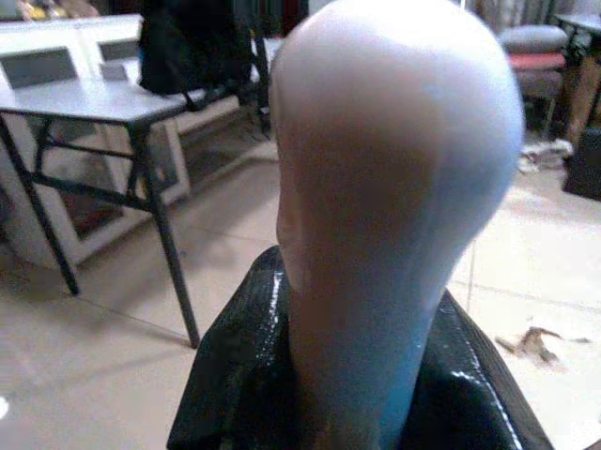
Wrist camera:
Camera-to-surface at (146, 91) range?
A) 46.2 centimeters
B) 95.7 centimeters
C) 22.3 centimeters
B
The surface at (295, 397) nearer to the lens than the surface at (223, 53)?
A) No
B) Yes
B
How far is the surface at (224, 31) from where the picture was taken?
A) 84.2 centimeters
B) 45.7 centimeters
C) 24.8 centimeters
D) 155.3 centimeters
A
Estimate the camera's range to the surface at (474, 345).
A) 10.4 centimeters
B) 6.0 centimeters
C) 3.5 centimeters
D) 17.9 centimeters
B
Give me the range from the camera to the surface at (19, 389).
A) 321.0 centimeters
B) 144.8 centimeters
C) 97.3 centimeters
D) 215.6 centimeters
C
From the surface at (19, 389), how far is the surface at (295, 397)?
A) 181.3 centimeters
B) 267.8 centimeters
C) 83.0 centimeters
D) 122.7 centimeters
D
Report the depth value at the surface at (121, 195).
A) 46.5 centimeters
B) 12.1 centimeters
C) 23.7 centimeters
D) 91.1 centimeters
D
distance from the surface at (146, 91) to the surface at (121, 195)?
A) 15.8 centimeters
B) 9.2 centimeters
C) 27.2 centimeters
C
